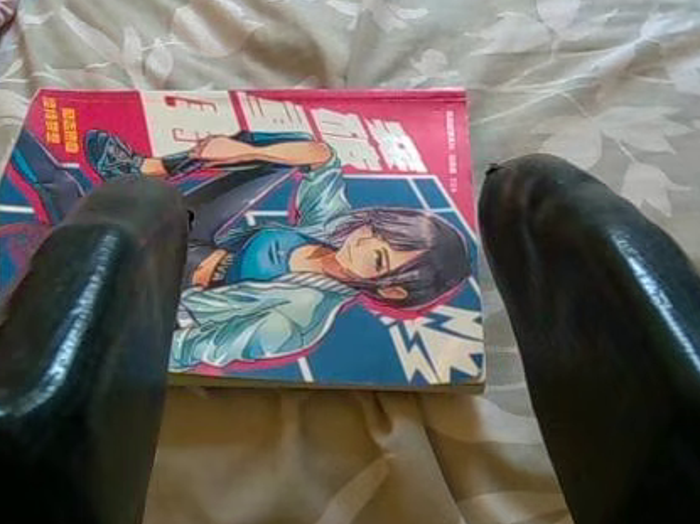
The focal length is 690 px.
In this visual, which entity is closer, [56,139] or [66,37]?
[56,139]

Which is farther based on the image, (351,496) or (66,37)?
(66,37)

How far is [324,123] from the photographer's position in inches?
12.30

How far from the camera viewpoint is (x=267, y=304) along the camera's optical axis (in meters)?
0.261

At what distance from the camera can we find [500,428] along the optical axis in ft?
0.835

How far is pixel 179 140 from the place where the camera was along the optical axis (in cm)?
30.9

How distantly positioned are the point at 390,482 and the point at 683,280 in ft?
0.645

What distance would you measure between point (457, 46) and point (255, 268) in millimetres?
175

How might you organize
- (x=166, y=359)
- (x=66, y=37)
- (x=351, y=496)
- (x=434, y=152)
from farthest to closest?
(x=66, y=37), (x=434, y=152), (x=351, y=496), (x=166, y=359)

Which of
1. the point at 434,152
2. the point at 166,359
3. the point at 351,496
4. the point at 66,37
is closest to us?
the point at 166,359

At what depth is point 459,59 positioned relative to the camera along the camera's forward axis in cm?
35.2

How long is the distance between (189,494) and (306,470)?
0.043m

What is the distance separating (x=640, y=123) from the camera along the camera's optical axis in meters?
0.326

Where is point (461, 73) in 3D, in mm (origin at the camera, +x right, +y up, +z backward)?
(57, 97, -346)

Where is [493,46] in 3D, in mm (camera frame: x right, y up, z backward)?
(76, 115, -357)

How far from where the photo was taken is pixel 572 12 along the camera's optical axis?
14.62 inches

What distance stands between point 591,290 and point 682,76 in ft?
1.061

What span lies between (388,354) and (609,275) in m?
0.185

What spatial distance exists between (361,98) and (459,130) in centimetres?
5.0

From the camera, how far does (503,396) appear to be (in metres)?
0.260

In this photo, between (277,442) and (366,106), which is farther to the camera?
(366,106)

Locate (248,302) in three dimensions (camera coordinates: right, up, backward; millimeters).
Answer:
(-40, -16, -262)

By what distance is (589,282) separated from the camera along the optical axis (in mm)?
70
